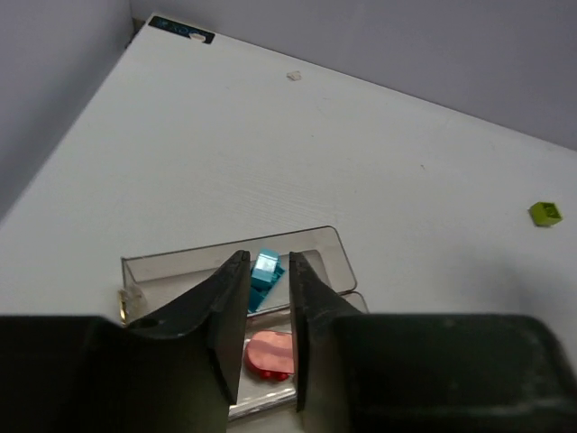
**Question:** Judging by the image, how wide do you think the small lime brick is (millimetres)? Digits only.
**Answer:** 39

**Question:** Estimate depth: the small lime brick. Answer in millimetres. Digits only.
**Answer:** 547

